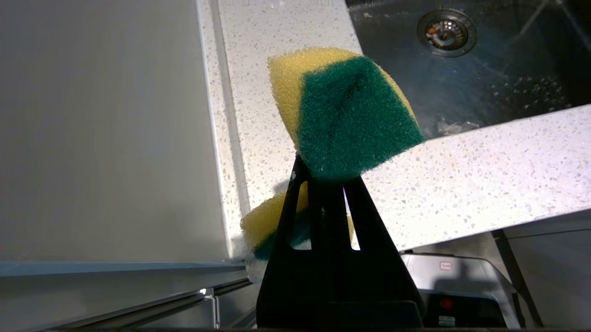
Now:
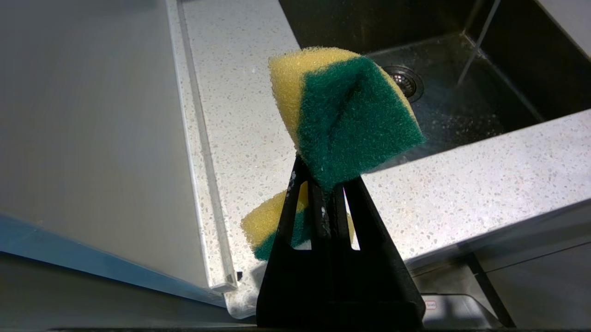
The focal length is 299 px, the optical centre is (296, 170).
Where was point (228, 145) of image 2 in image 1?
[253, 104]
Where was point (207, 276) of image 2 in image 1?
[228, 246]
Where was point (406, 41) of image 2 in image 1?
out of view
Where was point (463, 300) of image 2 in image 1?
[480, 264]
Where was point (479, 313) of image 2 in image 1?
[494, 278]
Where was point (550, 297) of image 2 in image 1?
[572, 271]
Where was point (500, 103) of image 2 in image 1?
[568, 60]
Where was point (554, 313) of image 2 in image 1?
[573, 286]
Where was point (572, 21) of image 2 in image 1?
out of view
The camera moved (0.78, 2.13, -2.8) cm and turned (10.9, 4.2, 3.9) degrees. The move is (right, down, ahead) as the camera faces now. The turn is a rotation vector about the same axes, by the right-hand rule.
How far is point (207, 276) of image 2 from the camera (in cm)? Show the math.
Match in image 1: (228, 246)
Lens distortion: small
Without the rotation = (228, 246) rotated by (-10.9, -4.2, -3.9) degrees = (206, 319)
Shift in y = 319 - 276 = 43 px
Pixels from centre = 319 - 170 = 149 px
Depth = (focal length · move down - pixels from centre · move ahead) / shift = (299 · 2.13 - 149 · (-2.8)) / 43 = (636.87 - (-417.2)) / 43 = 1054.07 / 43 = 24.5 cm
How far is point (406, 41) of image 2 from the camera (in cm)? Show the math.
Match in image 1: out of view, so can't triangulate
Depth by eye ≈ 72.6 cm
